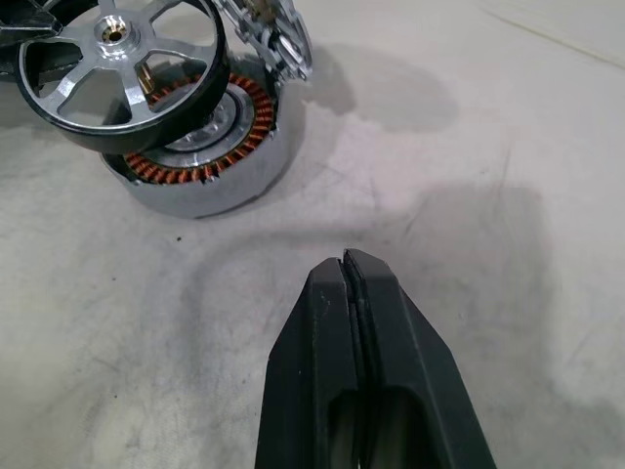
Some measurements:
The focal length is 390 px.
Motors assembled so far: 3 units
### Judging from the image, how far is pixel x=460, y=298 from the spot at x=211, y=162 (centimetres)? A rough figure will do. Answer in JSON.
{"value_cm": 12}

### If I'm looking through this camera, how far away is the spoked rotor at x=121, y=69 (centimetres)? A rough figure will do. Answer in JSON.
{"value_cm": 16}

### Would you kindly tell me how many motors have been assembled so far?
So far, 3 units have been assembled.

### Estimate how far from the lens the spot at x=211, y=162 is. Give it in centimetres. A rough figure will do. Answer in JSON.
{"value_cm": 17}

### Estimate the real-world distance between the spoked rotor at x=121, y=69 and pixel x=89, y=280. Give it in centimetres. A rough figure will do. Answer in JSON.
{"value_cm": 9}

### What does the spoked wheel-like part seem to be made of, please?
Its spokes seem to be made of silvery metal, with a dark outer rim.

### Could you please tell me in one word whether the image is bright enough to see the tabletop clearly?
Yes

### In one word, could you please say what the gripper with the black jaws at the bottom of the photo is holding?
Nothing

